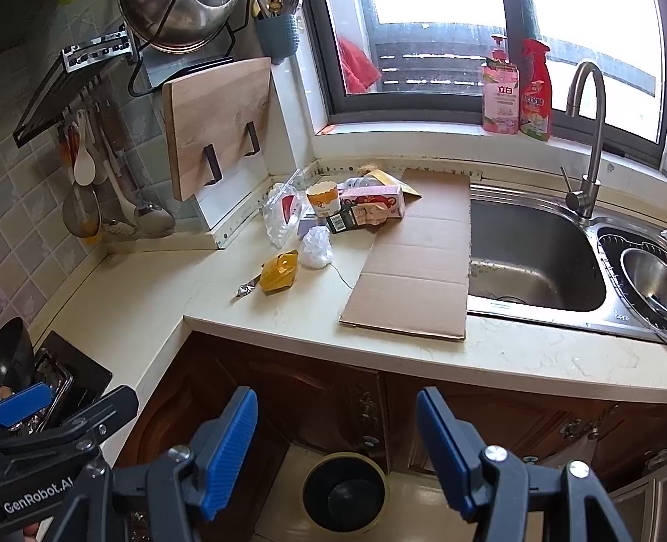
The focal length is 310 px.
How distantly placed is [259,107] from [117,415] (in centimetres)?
67.4

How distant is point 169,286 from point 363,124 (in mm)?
649

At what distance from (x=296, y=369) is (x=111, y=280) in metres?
0.575

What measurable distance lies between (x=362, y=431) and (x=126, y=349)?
1.633ft

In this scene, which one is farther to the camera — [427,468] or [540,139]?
[427,468]

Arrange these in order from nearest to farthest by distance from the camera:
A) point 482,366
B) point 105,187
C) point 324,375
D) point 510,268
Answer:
point 482,366 → point 324,375 → point 105,187 → point 510,268

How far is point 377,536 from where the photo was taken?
26.68 inches

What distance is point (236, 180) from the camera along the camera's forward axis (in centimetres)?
68.1

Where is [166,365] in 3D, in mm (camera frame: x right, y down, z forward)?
(-285, 151, 448)

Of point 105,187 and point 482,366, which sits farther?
point 105,187

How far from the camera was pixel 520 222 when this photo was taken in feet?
2.055

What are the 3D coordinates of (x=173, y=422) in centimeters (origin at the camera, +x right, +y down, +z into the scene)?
(-30.9, 27.8, 47.7)

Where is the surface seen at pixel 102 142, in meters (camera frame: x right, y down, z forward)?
(-0.476, -0.289, 0.467)

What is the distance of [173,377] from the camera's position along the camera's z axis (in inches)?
18.71

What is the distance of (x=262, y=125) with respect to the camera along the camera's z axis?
2.199 feet

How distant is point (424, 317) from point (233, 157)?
0.511m

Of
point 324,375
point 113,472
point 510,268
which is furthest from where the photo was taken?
point 510,268

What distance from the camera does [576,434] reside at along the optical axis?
34.2cm

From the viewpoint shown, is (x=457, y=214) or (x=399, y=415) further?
(x=457, y=214)

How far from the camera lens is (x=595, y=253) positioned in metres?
0.450

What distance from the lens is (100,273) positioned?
712 millimetres

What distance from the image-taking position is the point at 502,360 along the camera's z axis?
0.317m

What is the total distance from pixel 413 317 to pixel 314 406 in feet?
1.043
